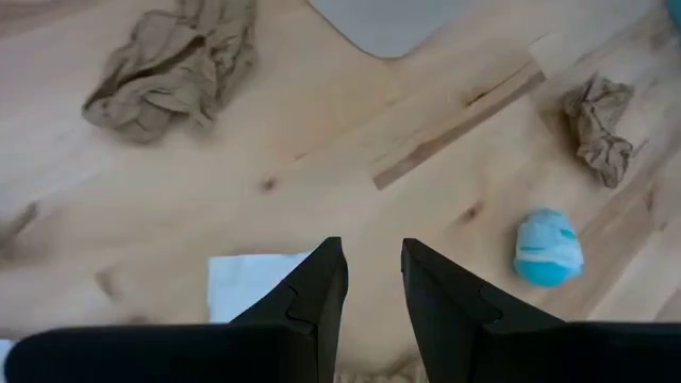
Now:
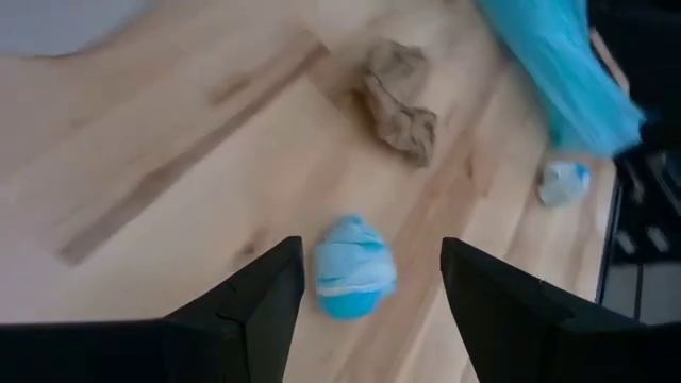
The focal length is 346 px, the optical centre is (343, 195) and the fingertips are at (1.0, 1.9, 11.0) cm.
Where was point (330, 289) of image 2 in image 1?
[534, 256]
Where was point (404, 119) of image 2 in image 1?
[603, 143]
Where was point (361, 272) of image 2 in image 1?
[560, 249]
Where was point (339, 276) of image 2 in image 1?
[543, 247]
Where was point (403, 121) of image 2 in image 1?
[603, 145]
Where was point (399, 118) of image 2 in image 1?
[599, 142]
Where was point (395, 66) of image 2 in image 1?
[603, 98]
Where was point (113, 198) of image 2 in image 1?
[401, 154]
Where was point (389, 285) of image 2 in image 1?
[577, 268]
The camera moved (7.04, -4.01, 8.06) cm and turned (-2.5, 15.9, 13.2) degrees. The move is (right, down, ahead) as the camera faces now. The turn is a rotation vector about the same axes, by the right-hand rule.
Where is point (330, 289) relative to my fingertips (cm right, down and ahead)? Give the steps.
Same point in image 1: (534, 256)
Lens distortion: small
Without the rotation = (534, 256) rotated by (2.5, -15.9, -13.2) degrees = (429, 205)
Shift in x = 429 - 330 = 99 px
Pixels from centre = 429 - 343 = 86 px
Depth = (focal length · move right - pixels from centre · move ahead) / shift = (346 · 7.04 - 86 · 8.06) / 99 = (2435.84 - 693.16) / 99 = 1742.68 / 99 = 17.6 cm
Right of the camera = (x - centre x) · depth / focal length = (330 - 343) · 17.6 / 346 = -0.7 cm
Down from the camera = (y - centre y) · depth / focal length = (289 - 195) · 17.6 / 346 = 4.8 cm
Offset = (right, down, depth) - fingertips = (-0.7, 4.8, 17.6) - (1.0, 1.9, 11.0) = (-1.7, 2.9, 6.6) cm
Is that point where the fingertips would close? no
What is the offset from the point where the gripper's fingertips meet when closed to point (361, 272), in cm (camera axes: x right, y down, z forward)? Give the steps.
Same point in image 1: (560, 249)
Lens distortion: small
Without the rotation = (560, 249) rotated by (2.5, -15.9, -13.2) degrees = (448, 194)
Shift in x = 448 - 361 = 87 px
Pixels from centre = 448 - 343 = 105 px
Depth = (focal length · move right - pixels from centre · move ahead) / shift = (346 · 7.04 - 105 · 8.06) / 87 = (2435.84 - 846.3) / 87 = 1589.54 / 87 = 18.3 cm
Right of the camera = (x - centre x) · depth / focal length = (361 - 343) · 18.3 / 346 = 1.0 cm
Down from the camera = (y - centre y) · depth / focal length = (272 - 195) · 18.3 / 346 = 4.1 cm
Offset = (right, down, depth) - fingertips = (1.0, 4.1, 18.3) - (1.0, 1.9, 11.0) = (0.0, 2.2, 7.3) cm
Is that point where the fingertips would close? no
